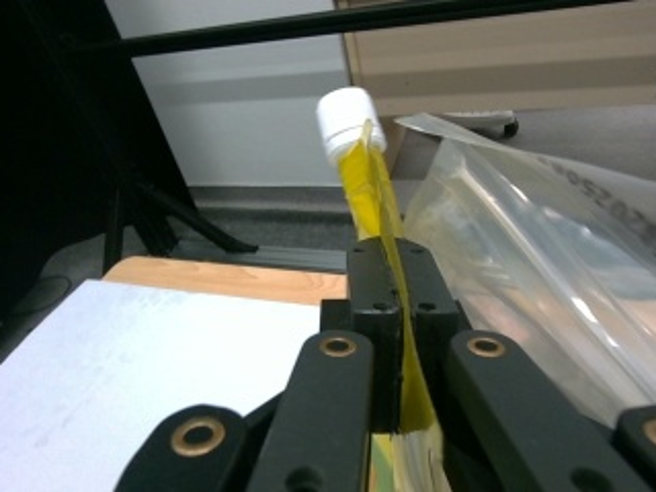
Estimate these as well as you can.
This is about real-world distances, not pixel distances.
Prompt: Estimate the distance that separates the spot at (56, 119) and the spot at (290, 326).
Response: Roughly 1.31 metres.

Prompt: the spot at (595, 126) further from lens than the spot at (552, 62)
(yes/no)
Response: Yes.

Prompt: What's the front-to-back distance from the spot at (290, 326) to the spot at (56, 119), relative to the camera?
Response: Roughly 0.95 metres.

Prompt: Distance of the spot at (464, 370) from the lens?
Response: Roughly 0.06 metres.

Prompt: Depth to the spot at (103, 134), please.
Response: Roughly 1.30 metres.

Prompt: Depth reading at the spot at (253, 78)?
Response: Roughly 1.39 metres.

